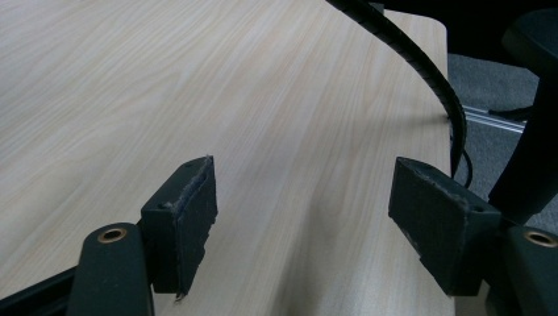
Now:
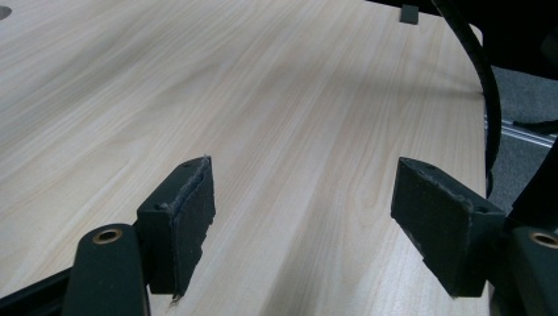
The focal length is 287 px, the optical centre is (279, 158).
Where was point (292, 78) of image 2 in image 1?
[256, 83]
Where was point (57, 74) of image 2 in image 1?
[3, 92]
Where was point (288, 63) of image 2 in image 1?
[252, 68]
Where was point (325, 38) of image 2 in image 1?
[290, 40]
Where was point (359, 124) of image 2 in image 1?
[325, 128]
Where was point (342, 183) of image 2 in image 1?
[307, 191]
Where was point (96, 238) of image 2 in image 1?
on the gripper
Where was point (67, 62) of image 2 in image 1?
[16, 78]
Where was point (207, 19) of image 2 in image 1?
[168, 25]
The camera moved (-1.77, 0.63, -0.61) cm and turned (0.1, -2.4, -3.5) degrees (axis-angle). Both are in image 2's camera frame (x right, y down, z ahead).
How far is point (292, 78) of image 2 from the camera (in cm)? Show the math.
In image 1: (256, 83)
Lens distortion: small
Corrected for the turn = (256, 83) rotated by (-0.1, 2.4, 3.5) degrees = (273, 83)
Parallax in x = 273 - 292 = -19 px
Pixels from centre = 273 - 279 = -6 px
Depth = (focal length * move right - pixels from centre * move ahead) / parallax = (287 * (-1.77) - (-6) * (-0.61)) / (-19) = (-507.99 - 3.66) / (-19) = -511.65 / (-19) = 26.9 cm
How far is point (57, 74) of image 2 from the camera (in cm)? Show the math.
In image 1: (3, 92)
Lens distortion: small
Corrected for the turn = (3, 92) rotated by (-0.1, 2.4, 3.5) degrees = (30, 79)
Parallax in x = 30 - 57 = -27 px
Pixels from centre = 30 - 279 = -249 px
Depth = (focal length * move right - pixels from centre * move ahead) / parallax = (287 * (-1.77) - (-249) * (-0.61)) / (-27) = (-507.99 - 151.89) / (-27) = -659.88 / (-27) = 24.4 cm
